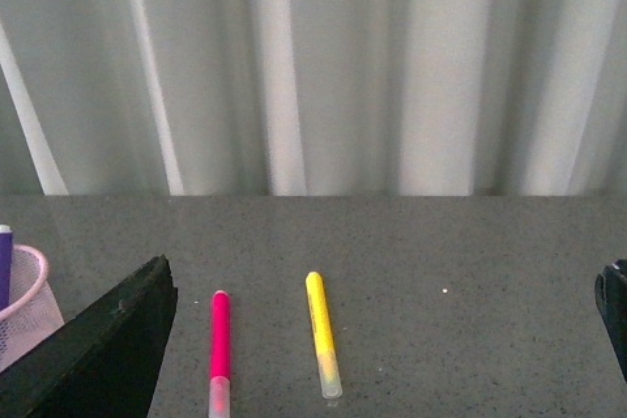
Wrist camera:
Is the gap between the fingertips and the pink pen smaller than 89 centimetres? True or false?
true

